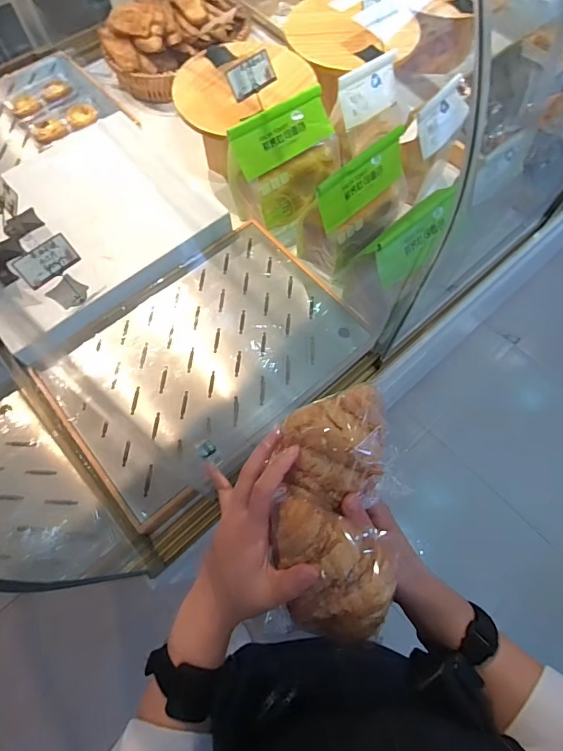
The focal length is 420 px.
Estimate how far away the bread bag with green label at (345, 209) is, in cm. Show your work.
Edges: (403, 127), (300, 257)
Actual size ≈ 30.7 cm
Apparent size = sqrt((403 - 300)^2 + (257 - 127)^2) = 166 px
Distance from the camera = focal length * actual size / apparent size = 420 * 30.7 / 166 = 77.7 cm
